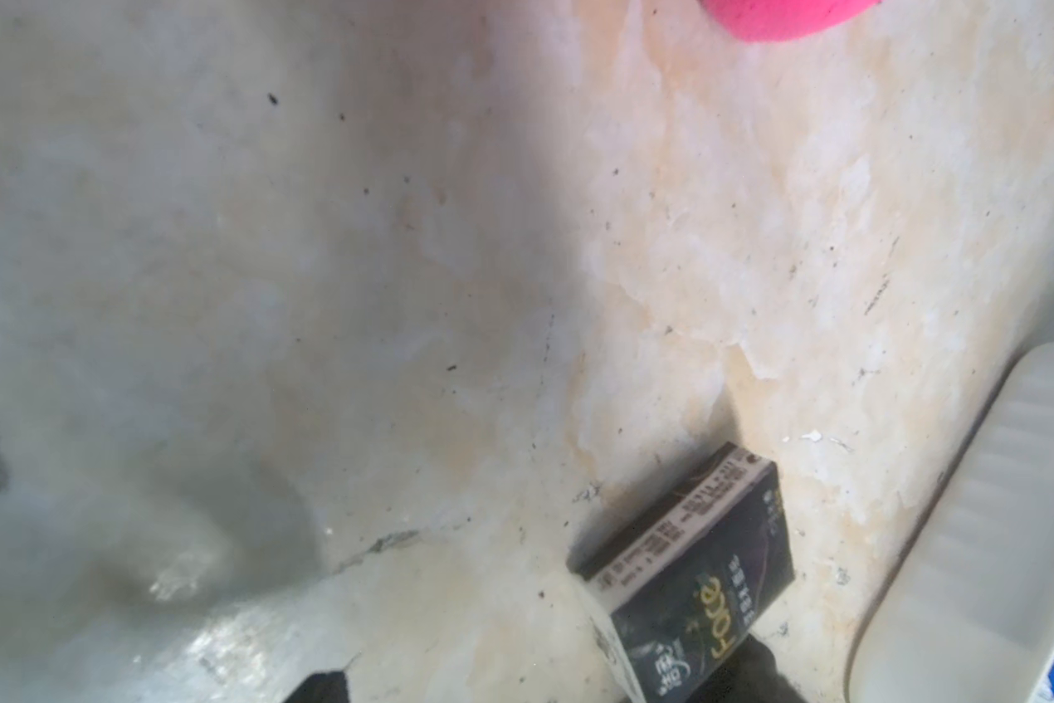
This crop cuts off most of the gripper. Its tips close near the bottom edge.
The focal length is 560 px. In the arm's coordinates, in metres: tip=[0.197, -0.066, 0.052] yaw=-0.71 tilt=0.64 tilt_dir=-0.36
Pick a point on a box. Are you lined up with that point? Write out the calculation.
Box: at (692, 570)
Spot straight below the gripper: (450, 575)
Offset right in the image ≈ 0.054 m
Offset up in the image ≈ -0.006 m
Image right, in the arm's axes = (cos(yaw), sin(yaw)) = (cos(-0.71), sin(-0.71)) = (0.758, -0.652)
Image up, in the arm's axes = (-sin(yaw), cos(yaw)) = (0.652, 0.758)
Move = offset right × image right + offset up × image up = 0.054 × (0.758, -0.652) + (-0.006) × (0.652, 0.758) = (0.037, -0.040) m
Goal = tip + move = (0.197, -0.066) + (0.037, -0.040) = (0.234, -0.106) m
Distance to move = √(0.037² + (-0.040)²) = 0.054 m
Lined up (within 0.02 m)? 0.054 ≥ 0.02, so no
